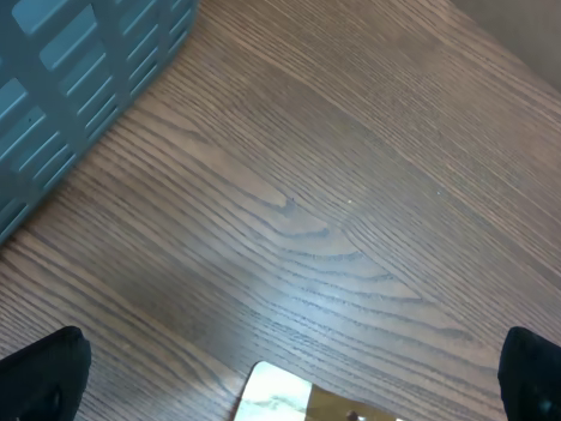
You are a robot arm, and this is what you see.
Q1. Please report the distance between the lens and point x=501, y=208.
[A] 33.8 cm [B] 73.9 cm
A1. A

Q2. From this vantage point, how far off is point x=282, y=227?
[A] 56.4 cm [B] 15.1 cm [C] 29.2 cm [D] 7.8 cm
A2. C

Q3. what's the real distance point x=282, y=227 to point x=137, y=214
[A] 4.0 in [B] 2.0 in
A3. A

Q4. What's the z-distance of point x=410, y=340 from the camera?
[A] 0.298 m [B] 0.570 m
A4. A

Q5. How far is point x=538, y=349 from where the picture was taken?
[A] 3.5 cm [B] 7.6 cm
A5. B

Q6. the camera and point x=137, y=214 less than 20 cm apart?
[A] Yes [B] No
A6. B

